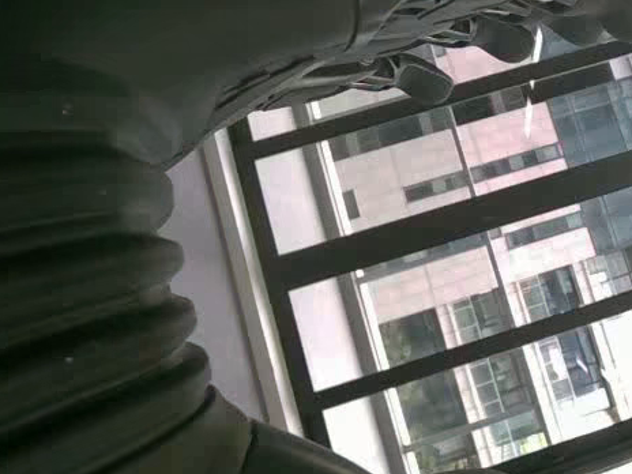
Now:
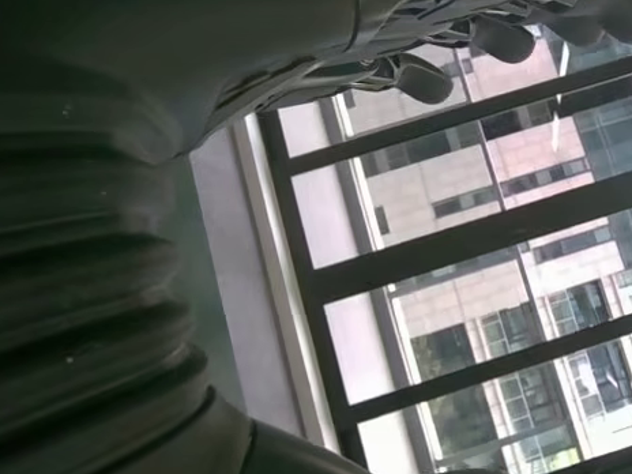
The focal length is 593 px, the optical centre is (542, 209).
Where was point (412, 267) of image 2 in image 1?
[381, 253]
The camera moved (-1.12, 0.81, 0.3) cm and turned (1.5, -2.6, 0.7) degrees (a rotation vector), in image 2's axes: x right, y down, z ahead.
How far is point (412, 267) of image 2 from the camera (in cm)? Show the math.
Same point in image 1: (381, 253)
Lens distortion: small
With the camera's turn undone = (381, 253) rotated by (-1.5, 2.6, -0.7) degrees = (410, 270)
Disparity in y = 270 − 267 = 3 px, too small to triangulate
Estimated depth ≈ 204.2 cm
